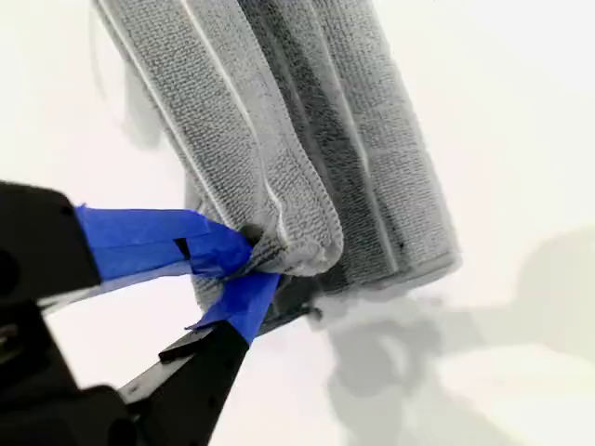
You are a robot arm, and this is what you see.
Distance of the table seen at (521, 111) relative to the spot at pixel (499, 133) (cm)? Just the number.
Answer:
1.0
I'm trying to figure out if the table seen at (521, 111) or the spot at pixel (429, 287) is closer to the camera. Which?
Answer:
table seen at (521, 111)
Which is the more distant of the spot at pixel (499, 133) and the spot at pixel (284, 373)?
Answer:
spot at pixel (284, 373)
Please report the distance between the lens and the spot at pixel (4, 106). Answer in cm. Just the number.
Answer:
30.8
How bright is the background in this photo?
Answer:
It is very bright and almost washed out to white.
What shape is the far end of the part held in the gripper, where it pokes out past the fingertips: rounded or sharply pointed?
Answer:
rounded
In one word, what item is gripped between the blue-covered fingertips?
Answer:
towel
